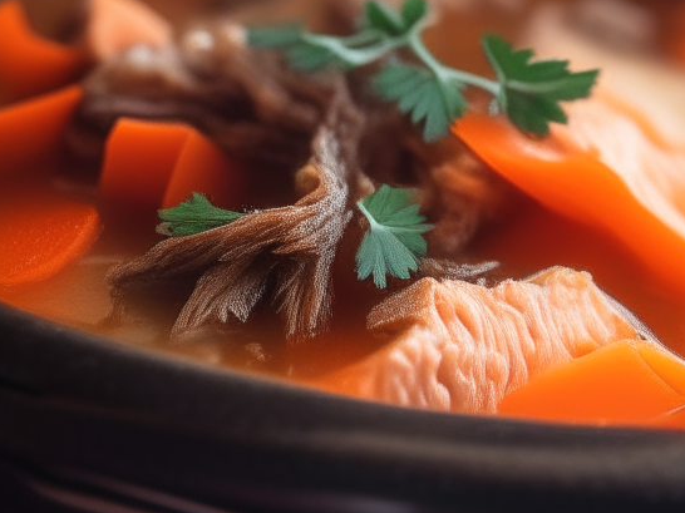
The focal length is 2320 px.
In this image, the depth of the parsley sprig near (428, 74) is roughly 33.5 centimeters.
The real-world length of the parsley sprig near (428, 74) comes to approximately 5.0 centimeters.
